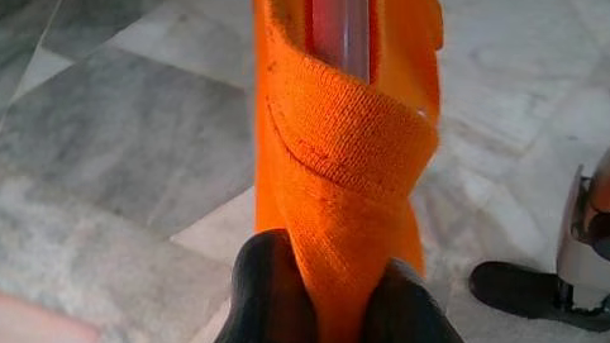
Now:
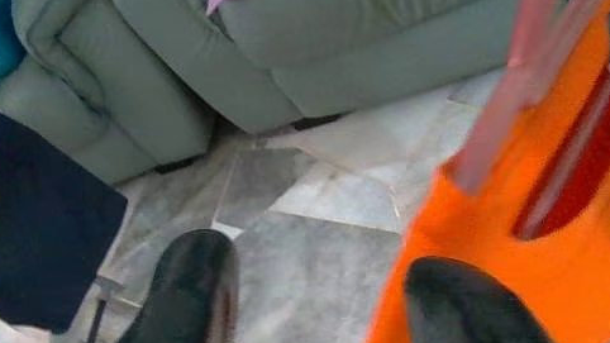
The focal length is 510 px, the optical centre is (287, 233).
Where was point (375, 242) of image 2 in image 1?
[218, 95]
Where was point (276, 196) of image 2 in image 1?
[116, 30]
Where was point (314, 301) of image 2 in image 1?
[146, 149]
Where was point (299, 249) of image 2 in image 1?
[136, 92]
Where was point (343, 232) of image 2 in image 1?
[186, 80]
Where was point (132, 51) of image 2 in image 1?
out of view
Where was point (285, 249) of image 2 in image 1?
[120, 90]
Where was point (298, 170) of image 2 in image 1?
[144, 4]
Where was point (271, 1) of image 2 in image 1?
out of view
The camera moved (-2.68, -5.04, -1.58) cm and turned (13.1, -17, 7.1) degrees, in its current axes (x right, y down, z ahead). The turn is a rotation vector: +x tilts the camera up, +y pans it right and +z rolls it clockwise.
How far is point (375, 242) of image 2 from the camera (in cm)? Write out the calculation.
In image 1: (218, 95)
Lens distortion: small
With the camera's turn undone = (218, 95) rotated by (-13.1, 17, -7.1) degrees = (362, 215)
Disparity in y = 215 − 242 = -27 px
Pixels from centre = 215 − 233 = -18 px
Depth = (focal length × move down − pixels from centre × move ahead) / disparity = (510 × (-5.04) − (-18) × (-1.58)) / (-27) = (-2570.4 − 28.44) / (-27) = -2598.84 / (-27) = 96.3 cm
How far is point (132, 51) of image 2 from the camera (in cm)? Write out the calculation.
In image 1: out of view, so can't triangulate
Estimated depth ≈ 103.1 cm
